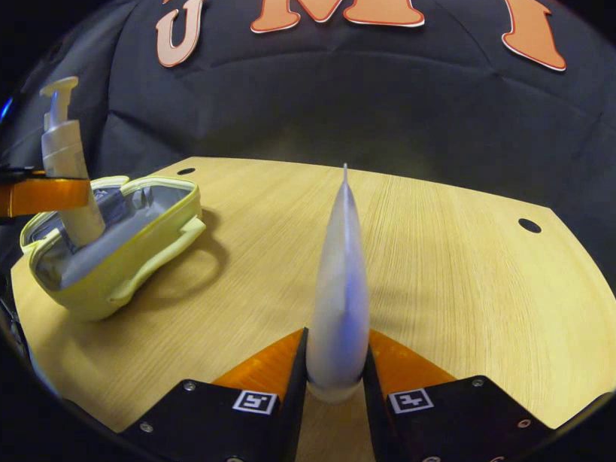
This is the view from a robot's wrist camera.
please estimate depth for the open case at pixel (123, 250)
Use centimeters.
about 20.2 centimeters
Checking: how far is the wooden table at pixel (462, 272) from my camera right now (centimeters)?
about 25.8 centimeters
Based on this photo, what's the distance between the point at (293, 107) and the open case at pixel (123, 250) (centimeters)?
about 46.1 centimeters
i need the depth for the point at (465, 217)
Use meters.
about 0.361 meters
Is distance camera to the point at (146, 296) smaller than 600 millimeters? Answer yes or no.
yes
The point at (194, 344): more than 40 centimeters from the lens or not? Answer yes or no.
no
